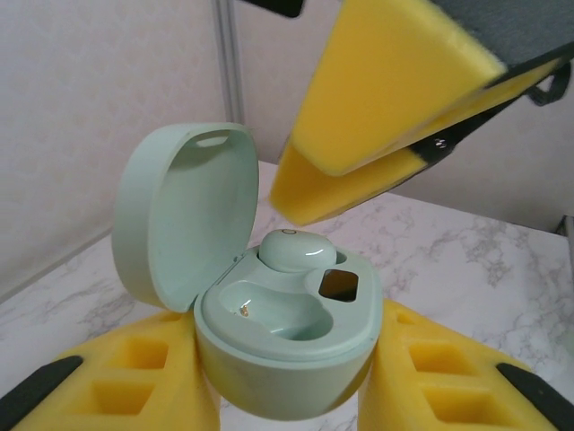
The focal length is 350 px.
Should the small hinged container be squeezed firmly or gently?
Gently
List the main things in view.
Earbud case, one earbud, yellow grippers, marble-patterned surface, pale wall
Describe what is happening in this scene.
A pale green earbud case is held open between two yellow gripper fingers, above a white surface with a grey marble pattern. One earbud sits in the case and the other slot is empty. A second yellow gripper reaches in from the upper right, close to the earbud.
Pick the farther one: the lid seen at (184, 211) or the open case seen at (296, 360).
The lid.
